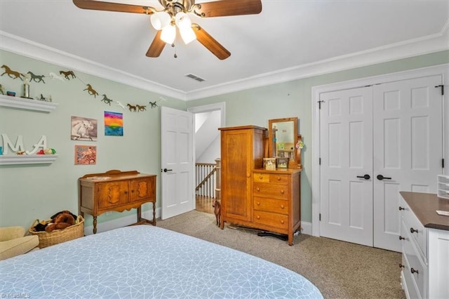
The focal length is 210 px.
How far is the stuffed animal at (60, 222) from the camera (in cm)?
269.5
